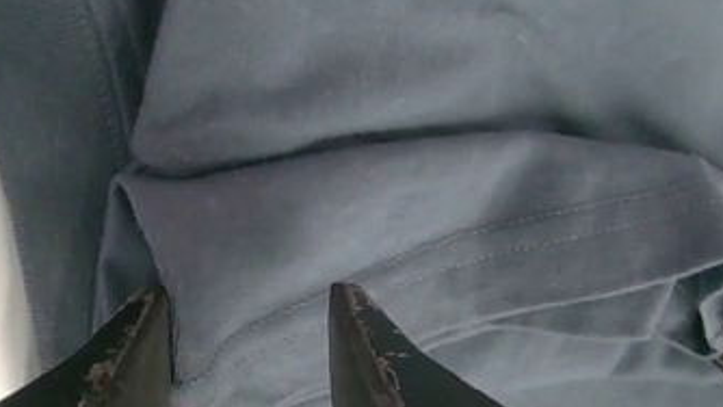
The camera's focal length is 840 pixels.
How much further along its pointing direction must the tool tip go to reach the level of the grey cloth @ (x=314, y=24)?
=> 4.6 centimeters
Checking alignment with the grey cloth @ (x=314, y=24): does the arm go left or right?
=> right
